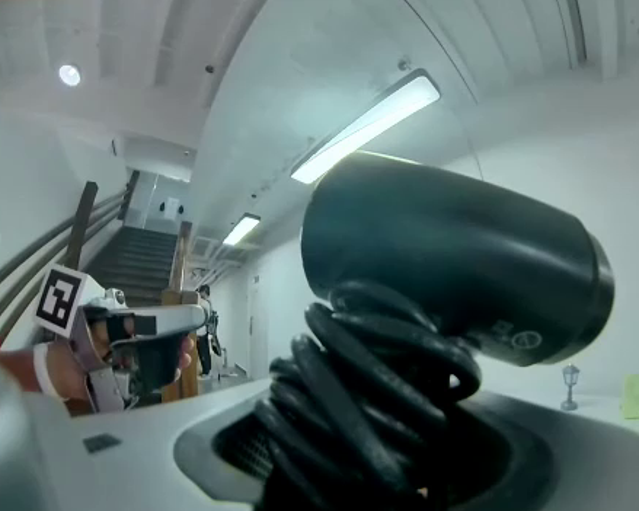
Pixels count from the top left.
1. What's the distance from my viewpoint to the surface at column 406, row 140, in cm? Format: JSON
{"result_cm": 165.8}
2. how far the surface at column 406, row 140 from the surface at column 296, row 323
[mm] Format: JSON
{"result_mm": 2231}
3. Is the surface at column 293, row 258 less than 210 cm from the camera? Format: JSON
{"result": false}
